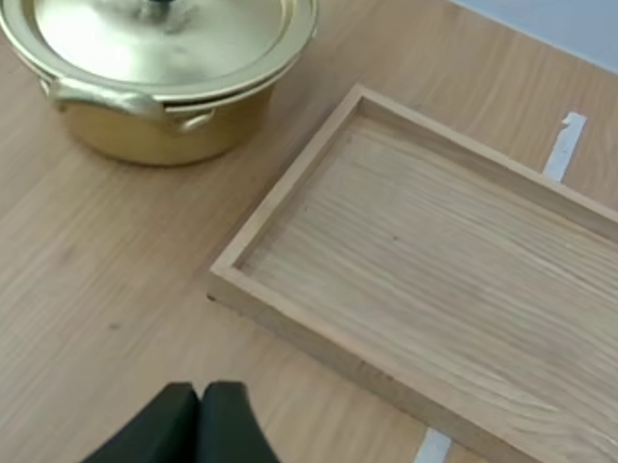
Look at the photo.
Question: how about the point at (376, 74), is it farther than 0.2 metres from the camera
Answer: Yes.

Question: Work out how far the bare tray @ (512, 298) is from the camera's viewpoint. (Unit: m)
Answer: 0.375 metres.

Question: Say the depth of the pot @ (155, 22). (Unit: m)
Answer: 0.358 metres.

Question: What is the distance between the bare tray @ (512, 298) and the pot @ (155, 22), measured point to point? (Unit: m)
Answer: 0.238 metres.

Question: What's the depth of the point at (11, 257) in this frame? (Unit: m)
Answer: 0.353 metres.

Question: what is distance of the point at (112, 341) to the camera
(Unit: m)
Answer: 0.337 metres.

